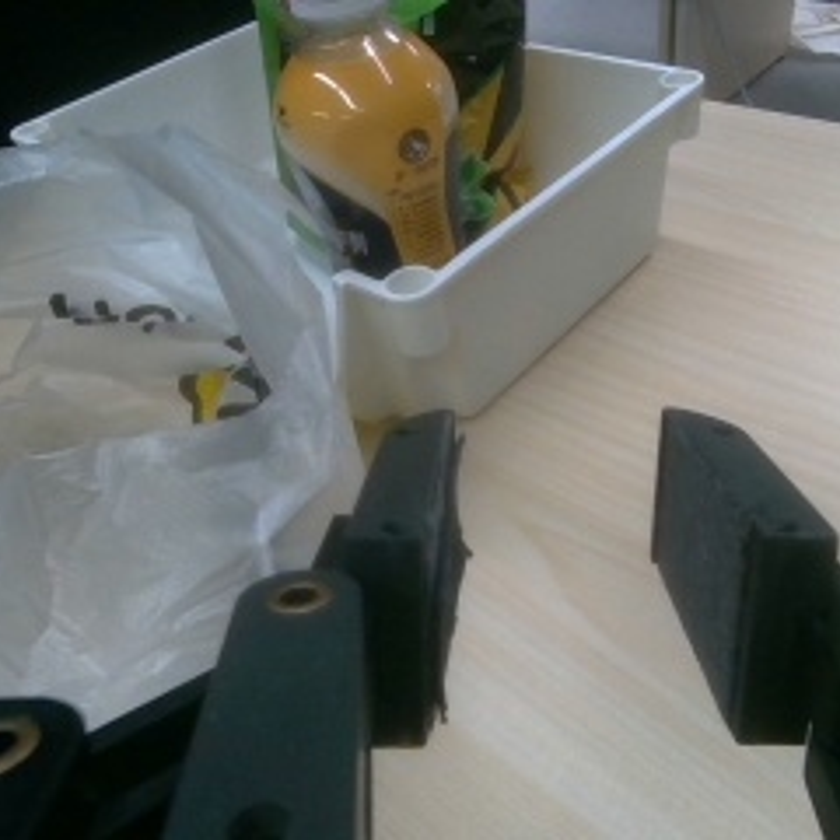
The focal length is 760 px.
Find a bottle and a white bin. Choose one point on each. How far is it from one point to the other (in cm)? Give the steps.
Bottle: pixel (362, 96), depth ≈ 23.1 cm
White bin: pixel (449, 327), depth ≈ 26.1 cm
Offset in the image plane ≈ 7.1 cm
Depth offset = 26.1 - 23.1 = 3.0 cm
Straight-line distance = √(offset in the image plane² + depth offset²) = √(7.1² + 3.0²) = 7.7 cm
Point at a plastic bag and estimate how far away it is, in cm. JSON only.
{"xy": [29, 225], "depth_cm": 27.0}
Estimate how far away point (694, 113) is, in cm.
33.4
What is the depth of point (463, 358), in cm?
28.1
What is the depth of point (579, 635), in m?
0.240
